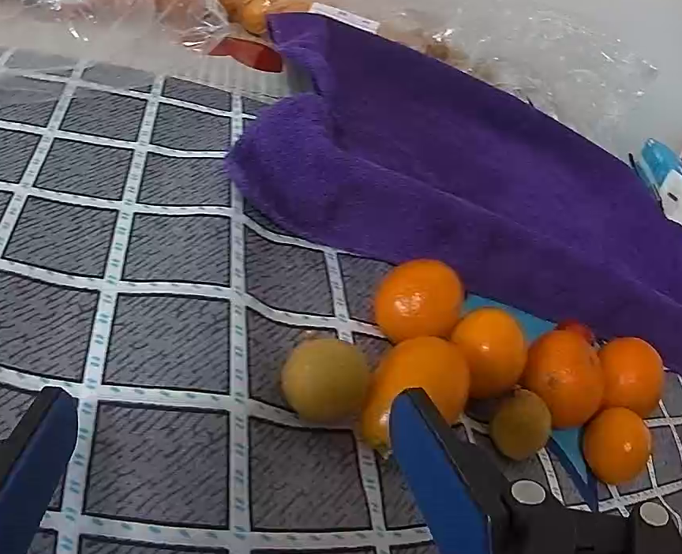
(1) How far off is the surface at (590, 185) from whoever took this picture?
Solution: 39.1 centimetres
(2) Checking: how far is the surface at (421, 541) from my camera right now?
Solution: 12.8 centimetres
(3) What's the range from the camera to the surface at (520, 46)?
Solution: 41.6 centimetres
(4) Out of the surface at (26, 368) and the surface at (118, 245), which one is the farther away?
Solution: the surface at (118, 245)
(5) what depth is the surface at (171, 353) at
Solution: 13.5 centimetres
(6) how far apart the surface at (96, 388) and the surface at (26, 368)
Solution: 2.2 centimetres
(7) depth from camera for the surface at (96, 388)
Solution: 11.9 centimetres
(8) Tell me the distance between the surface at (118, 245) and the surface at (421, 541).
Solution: 13.9 centimetres
